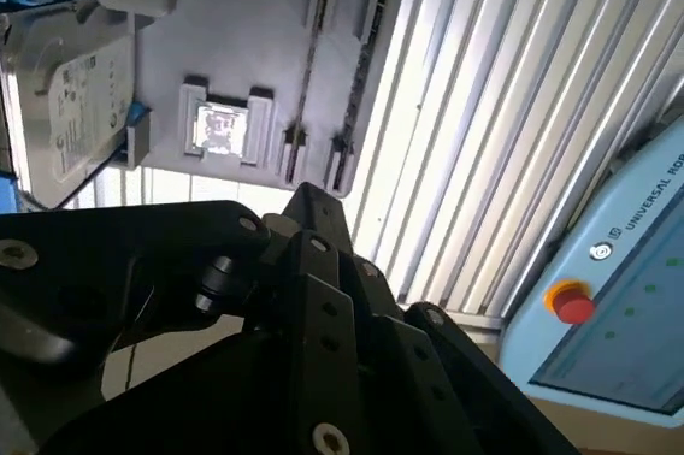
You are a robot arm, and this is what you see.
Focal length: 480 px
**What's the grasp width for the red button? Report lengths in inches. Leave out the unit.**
1.2

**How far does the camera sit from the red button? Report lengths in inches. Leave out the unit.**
15.0

